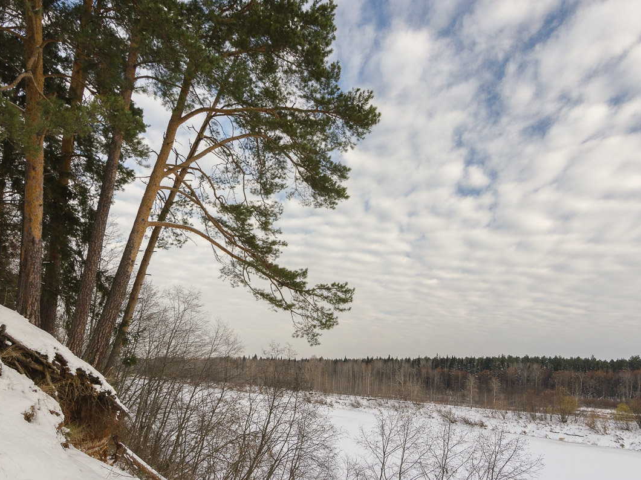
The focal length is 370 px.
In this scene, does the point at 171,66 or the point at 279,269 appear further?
the point at 279,269

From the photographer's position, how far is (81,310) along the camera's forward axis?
21.5ft

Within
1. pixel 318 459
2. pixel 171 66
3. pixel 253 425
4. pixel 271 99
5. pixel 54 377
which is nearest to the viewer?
pixel 54 377

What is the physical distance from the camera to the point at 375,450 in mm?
16340

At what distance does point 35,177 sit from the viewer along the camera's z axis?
5782mm

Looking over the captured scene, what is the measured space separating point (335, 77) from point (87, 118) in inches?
173

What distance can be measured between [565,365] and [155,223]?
93.3 metres

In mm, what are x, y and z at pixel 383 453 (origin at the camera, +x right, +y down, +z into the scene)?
(2336, 7965, 13600)

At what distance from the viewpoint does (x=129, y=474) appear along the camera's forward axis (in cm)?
445

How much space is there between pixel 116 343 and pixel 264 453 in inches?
267

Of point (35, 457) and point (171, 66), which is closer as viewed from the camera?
point (35, 457)

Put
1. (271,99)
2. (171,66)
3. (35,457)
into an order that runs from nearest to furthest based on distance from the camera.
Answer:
(35,457) → (171,66) → (271,99)

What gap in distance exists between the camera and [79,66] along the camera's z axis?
7.47 m

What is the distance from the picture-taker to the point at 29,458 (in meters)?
2.63

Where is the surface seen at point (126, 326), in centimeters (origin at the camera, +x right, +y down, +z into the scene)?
(-422, 189, 809)

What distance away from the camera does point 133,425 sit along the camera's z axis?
1045 centimetres

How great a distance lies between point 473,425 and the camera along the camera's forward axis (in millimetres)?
28415

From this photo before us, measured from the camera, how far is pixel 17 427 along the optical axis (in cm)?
290

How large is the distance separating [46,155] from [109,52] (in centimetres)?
329

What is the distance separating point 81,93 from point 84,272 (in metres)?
3.83

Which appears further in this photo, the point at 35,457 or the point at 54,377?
the point at 54,377

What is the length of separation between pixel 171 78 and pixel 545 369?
88585 mm

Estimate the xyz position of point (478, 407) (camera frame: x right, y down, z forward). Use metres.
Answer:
(21.28, 22.60, 48.85)
